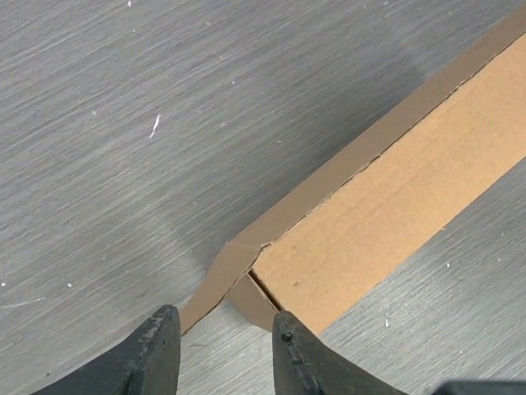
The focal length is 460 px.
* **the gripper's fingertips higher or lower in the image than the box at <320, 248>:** lower
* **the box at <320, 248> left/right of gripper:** right
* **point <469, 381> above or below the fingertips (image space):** below
